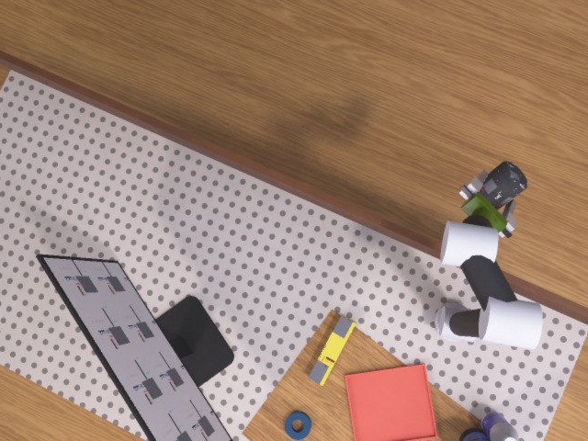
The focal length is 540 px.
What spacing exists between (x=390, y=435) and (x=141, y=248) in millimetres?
845

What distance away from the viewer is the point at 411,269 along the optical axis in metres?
1.434

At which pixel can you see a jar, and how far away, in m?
(503, 184), 1.075 m

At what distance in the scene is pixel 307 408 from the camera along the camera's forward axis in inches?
56.31

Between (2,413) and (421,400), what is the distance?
204.6 centimetres

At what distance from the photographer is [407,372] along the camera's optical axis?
140.1 cm

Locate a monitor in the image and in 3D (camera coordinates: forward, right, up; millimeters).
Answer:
(146, 347), at (1232, -329, -285)

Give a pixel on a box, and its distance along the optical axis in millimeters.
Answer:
(332, 350), 1402 millimeters

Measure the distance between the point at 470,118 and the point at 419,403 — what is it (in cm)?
143.8

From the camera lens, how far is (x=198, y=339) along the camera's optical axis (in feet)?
4.872

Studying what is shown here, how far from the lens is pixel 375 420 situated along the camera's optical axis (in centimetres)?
139.9

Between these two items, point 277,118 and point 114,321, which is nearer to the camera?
point 114,321

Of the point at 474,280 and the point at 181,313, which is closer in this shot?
the point at 474,280

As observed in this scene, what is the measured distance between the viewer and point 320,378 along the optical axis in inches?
55.05

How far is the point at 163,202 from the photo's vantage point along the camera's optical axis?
155.4 cm

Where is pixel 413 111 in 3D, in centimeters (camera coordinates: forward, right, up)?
(241.7, 54.4, 49.4)

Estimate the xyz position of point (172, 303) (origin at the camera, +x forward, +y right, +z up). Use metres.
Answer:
(1.517, -0.336, -0.230)

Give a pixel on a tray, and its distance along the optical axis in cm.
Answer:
(391, 404), 139.7 cm

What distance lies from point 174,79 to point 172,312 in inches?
57.09

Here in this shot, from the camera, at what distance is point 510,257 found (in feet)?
7.496

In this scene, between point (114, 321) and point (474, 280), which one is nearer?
point (474, 280)
